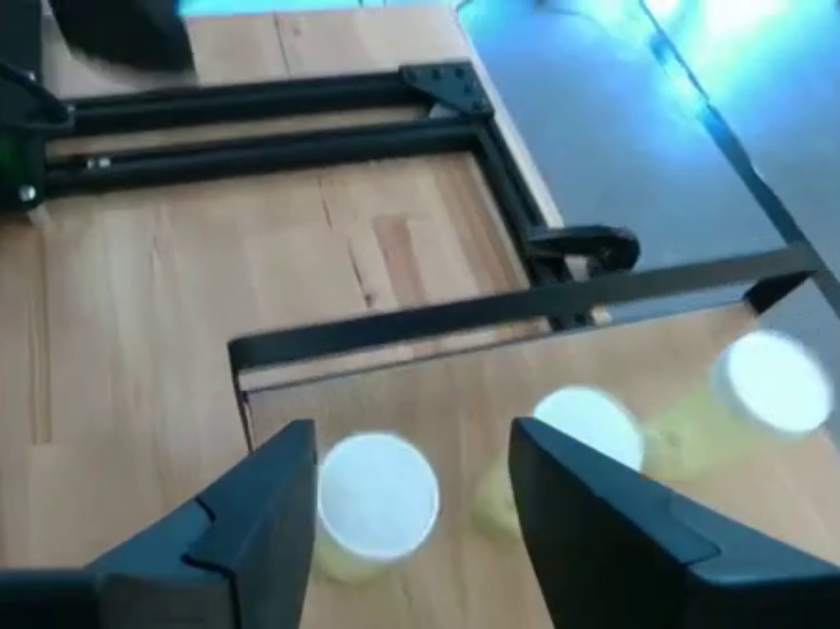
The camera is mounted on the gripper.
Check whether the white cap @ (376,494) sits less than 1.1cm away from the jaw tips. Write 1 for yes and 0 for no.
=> 0
